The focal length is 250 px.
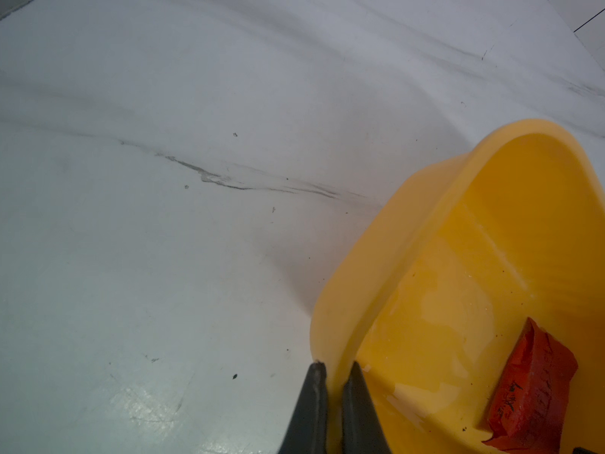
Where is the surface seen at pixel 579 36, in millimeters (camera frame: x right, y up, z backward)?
(353, 228, -295)

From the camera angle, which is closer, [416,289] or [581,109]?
[416,289]

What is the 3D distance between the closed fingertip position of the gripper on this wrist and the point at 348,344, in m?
0.025

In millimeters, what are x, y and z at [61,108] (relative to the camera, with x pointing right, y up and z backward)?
(-133, 62, -150)

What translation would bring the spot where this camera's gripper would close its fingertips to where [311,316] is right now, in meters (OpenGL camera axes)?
(0.000, -0.007, -0.077)

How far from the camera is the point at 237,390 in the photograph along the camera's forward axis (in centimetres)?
15.8

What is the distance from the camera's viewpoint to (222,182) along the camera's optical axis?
0.547 feet

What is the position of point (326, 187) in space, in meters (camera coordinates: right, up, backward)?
(0.018, 0.027, -0.184)

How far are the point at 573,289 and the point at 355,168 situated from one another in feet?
0.593

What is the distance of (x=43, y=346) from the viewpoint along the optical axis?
0.454ft

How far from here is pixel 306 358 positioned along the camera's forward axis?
169 millimetres

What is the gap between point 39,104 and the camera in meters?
0.148

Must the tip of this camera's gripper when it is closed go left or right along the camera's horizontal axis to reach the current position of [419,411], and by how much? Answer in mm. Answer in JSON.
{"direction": "right", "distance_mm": 77}

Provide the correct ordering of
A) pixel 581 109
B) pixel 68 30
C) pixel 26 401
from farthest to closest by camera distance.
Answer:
pixel 581 109 > pixel 68 30 > pixel 26 401

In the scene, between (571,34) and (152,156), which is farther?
(571,34)

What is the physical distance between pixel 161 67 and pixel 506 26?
1.139 feet

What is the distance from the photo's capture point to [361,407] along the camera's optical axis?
0.212 ft

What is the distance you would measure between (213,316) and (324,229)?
88mm

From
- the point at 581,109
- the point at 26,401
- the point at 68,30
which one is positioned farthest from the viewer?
the point at 581,109

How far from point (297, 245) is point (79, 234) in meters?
0.121

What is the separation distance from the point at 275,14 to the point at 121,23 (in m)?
0.099

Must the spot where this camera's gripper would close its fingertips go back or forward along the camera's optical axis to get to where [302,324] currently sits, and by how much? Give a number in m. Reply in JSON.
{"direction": "forward", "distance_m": 0.076}

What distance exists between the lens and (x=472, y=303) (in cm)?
19.1

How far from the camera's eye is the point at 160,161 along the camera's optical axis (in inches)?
6.28

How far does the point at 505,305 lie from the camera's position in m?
0.197

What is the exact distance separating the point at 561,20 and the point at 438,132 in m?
0.285
